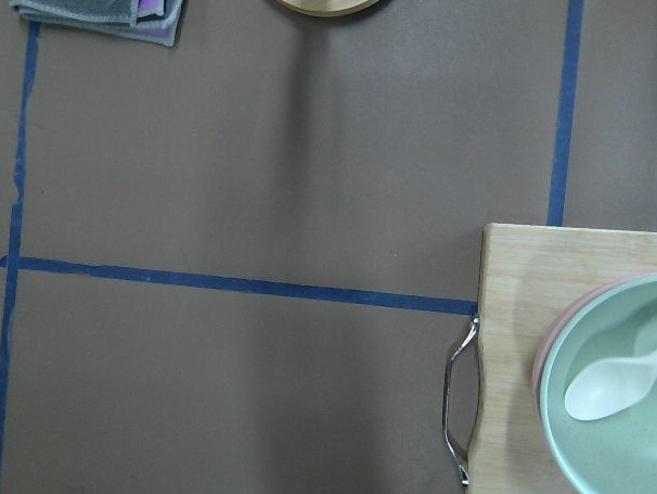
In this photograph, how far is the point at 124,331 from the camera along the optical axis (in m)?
0.384

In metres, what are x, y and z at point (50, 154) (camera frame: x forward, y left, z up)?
(0.392, 0.217, 0.072)

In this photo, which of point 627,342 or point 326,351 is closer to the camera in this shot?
point 627,342

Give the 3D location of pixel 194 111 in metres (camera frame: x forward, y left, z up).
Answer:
(0.376, 0.100, 0.102)

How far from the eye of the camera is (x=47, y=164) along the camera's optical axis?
0.392m

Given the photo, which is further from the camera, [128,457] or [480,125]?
[128,457]

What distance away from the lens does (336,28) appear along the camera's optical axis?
36.3cm

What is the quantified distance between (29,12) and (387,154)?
0.290 meters

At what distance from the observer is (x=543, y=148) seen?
13.56 inches

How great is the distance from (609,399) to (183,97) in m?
0.351

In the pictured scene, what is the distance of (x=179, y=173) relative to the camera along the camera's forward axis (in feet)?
1.240

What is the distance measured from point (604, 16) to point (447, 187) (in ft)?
0.509

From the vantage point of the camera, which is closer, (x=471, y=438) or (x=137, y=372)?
(x=471, y=438)

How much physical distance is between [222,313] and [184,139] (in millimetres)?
133

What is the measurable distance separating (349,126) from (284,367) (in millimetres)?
182

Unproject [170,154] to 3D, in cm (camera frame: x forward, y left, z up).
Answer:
(37.9, 11.9, 7.0)

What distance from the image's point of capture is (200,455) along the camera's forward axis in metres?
0.376

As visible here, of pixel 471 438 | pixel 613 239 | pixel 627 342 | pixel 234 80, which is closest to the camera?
pixel 627 342

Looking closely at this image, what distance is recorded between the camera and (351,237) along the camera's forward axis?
1.186 ft

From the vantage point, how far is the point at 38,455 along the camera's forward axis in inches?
15.45

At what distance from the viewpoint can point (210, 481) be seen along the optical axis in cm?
37.5

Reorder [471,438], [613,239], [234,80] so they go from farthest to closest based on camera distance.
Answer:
1. [234,80]
2. [471,438]
3. [613,239]

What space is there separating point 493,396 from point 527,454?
0.141ft
